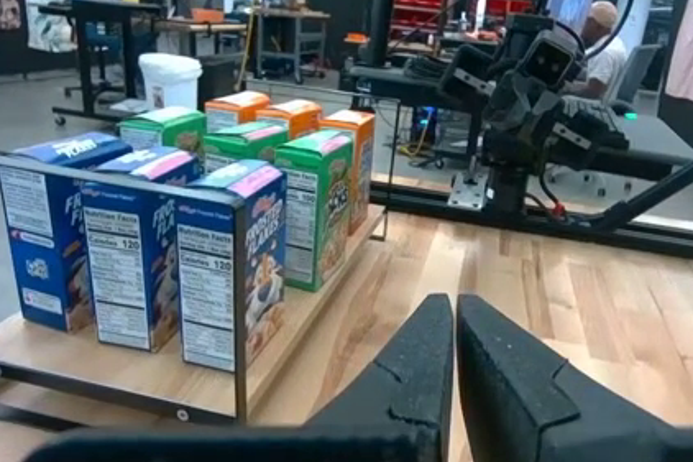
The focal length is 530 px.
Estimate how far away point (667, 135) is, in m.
1.333
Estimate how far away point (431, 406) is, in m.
0.062
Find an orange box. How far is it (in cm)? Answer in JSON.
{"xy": [352, 120], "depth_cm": 54.7}
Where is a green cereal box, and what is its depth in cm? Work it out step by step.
Location: (245, 142)
Edges: (206, 151), (287, 137)
Span in the image = sqrt((287 - 206)**2 + (151 - 137)**2) = 82 px
Physical span ~ 7.3 cm
Depth = focal length * physical span / span in the image = 530 * 7.3 / 82 = 47.2 cm
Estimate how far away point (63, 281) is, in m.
0.350
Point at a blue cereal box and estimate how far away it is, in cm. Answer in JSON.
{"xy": [227, 262], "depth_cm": 31.3}
